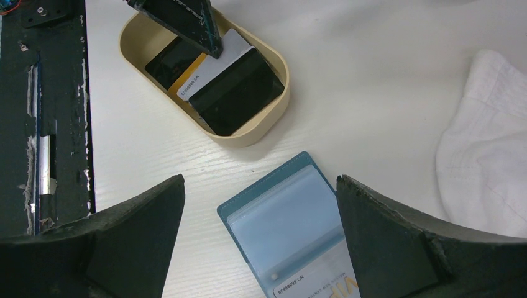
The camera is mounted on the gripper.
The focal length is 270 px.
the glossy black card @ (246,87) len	8.8 centimeters
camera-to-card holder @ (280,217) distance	24.2 centimeters
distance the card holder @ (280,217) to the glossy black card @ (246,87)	13.8 centimeters
